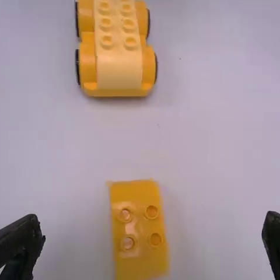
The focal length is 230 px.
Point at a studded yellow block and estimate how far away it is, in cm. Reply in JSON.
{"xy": [139, 231], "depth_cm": 13.3}
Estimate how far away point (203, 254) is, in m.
0.159
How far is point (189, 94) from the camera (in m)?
0.203
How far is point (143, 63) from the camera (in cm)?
16.3
